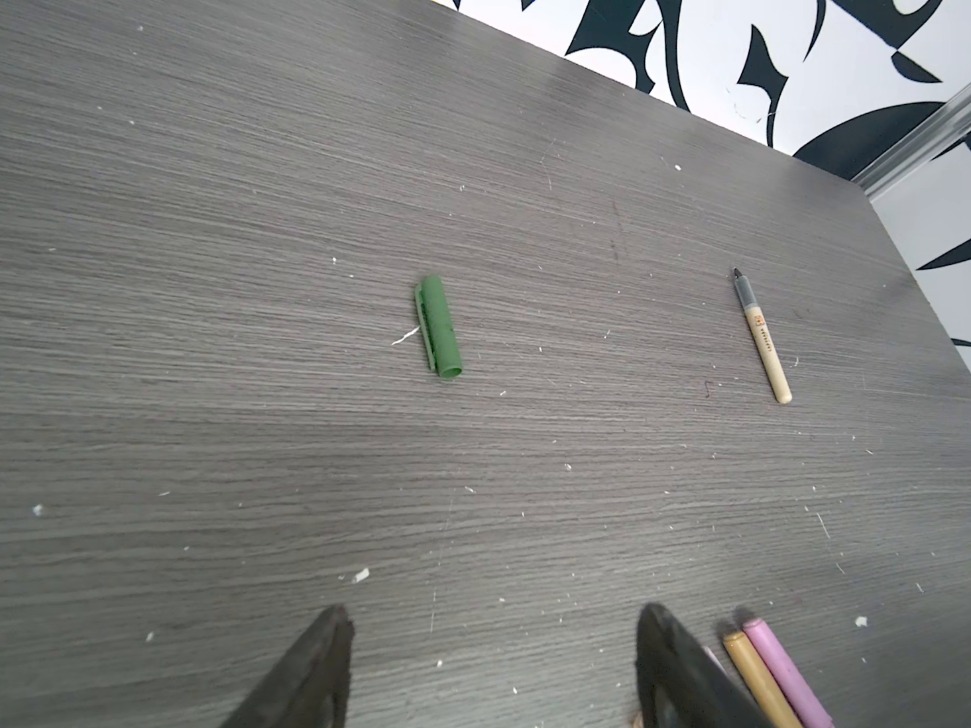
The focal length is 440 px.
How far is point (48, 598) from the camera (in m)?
0.150
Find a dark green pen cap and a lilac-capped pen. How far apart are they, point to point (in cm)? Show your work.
Dark green pen cap: at (431, 302), depth ≈ 24.9 cm
Lilac-capped pen: at (802, 699), depth ≈ 23.6 cm
Difference in the image plane ≈ 28.2 cm
Depth difference = 24.9 - 23.6 = 1.3 cm
Total distance = √(difference in the image plane² + depth difference²) = √(28.2² + 1.3²) = 28.2 cm
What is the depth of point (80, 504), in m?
0.164
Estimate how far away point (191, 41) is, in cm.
27.5
